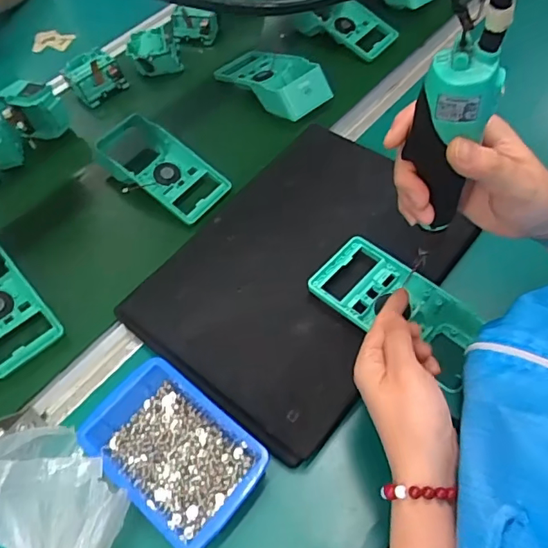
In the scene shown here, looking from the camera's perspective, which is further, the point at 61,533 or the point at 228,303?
the point at 228,303

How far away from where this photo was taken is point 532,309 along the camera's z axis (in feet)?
1.24

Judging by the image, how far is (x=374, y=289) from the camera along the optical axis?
1.628ft

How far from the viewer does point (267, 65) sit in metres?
0.76

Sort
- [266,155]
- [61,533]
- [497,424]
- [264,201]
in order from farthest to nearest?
1. [266,155]
2. [264,201]
3. [61,533]
4. [497,424]

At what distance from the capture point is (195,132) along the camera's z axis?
71.7cm

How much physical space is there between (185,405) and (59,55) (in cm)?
71.2

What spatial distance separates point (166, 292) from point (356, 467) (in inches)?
10.09

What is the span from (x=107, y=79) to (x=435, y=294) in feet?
1.95

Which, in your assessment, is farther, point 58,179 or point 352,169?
point 58,179

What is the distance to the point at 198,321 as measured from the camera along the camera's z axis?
0.51m

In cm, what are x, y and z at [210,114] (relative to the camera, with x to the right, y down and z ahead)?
(-9.2, -23.2, 73.1)

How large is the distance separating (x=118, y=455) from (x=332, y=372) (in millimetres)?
208

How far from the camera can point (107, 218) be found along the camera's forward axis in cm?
65.5

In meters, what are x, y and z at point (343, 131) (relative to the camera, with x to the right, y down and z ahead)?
(0.096, -0.196, 0.690)

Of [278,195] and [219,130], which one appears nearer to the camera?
[278,195]

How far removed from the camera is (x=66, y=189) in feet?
2.25

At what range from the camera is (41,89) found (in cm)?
69.1

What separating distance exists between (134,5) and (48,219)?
1.910 feet

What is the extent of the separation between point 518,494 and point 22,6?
1133 millimetres

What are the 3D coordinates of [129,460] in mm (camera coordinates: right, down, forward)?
(-130, 168, 451)

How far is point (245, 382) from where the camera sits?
472 mm

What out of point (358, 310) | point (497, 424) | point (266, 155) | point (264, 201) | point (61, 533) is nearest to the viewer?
point (497, 424)
